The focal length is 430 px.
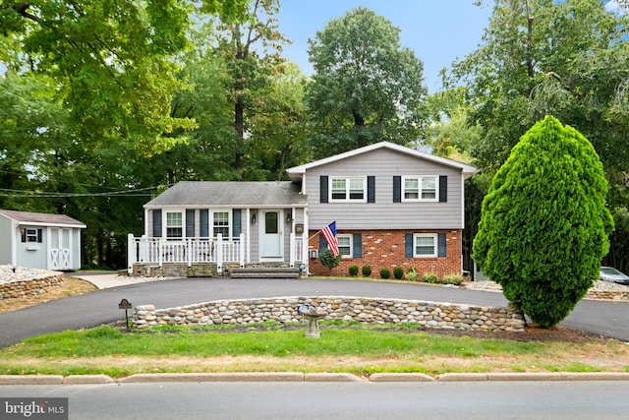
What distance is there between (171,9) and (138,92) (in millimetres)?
2415

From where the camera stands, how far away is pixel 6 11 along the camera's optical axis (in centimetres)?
869

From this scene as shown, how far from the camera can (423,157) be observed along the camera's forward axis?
19.5 metres

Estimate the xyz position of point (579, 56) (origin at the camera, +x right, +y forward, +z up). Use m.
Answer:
(10.54, 16.95, 6.10)

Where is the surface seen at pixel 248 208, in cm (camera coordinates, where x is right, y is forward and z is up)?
(-287, 1845, 9)

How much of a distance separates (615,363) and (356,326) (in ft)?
15.6

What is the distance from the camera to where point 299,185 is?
2142cm

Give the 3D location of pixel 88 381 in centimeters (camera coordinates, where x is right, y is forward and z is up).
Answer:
(-313, 591, -237)

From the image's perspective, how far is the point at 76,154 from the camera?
90.1 feet

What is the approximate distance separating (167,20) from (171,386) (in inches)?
307

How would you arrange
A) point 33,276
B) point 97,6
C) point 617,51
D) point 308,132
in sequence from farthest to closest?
point 308,132
point 617,51
point 33,276
point 97,6

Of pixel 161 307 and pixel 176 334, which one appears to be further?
pixel 161 307

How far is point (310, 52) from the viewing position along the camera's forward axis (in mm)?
32688

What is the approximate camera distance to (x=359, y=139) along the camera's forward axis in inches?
1196

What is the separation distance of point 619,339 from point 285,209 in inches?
509

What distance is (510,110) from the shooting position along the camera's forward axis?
18.9m

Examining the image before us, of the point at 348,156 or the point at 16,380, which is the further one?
the point at 348,156

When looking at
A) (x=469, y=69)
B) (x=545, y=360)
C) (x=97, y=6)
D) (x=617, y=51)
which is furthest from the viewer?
(x=469, y=69)

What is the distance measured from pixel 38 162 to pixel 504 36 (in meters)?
26.3

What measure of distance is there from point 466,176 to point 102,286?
1611cm

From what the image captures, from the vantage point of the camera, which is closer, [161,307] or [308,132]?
[161,307]

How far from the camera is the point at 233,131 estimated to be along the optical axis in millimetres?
27656

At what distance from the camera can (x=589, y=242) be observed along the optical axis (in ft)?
27.0
